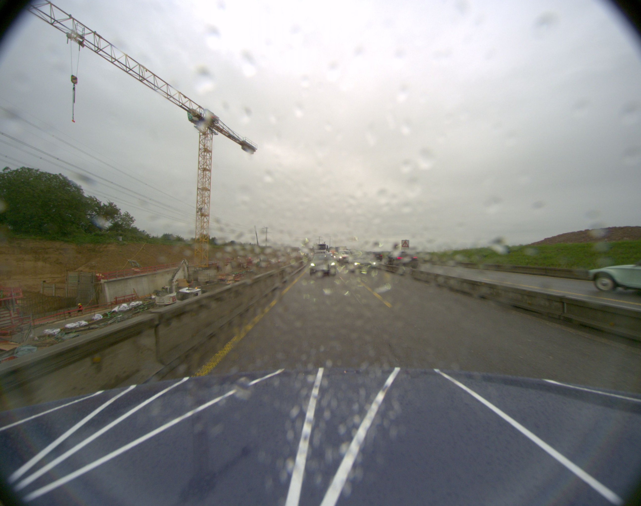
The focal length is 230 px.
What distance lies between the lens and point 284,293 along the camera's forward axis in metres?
9.31

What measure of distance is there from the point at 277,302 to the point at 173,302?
95.4ft

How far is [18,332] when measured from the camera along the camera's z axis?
79.8 ft

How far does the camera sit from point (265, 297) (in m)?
7.95

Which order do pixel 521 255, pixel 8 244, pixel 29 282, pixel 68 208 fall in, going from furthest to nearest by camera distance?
pixel 68 208 > pixel 8 244 > pixel 29 282 > pixel 521 255

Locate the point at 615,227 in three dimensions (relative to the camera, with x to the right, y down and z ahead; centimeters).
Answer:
(3561, -343, 2728)

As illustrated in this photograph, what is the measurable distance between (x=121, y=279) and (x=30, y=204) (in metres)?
27.6

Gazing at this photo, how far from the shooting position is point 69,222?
165 ft

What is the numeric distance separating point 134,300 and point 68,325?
9.90m

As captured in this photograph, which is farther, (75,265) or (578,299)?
(75,265)

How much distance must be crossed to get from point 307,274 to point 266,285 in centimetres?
849

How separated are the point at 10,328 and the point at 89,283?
1444 centimetres

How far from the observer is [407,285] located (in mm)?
10748

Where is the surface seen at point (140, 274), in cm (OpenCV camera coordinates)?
(-3338, 351, 4151)

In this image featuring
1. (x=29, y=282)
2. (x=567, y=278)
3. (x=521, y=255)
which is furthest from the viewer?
(x=29, y=282)

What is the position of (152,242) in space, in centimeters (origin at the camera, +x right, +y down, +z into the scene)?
(-4619, -351, 6143)

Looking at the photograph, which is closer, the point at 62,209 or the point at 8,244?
the point at 8,244

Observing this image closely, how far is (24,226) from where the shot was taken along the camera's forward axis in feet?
151

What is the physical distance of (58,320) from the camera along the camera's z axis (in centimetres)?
2861

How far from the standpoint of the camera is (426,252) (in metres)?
47.3

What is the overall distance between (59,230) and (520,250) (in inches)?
3245

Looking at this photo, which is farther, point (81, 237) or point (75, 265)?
point (81, 237)

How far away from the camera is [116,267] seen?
41411 millimetres
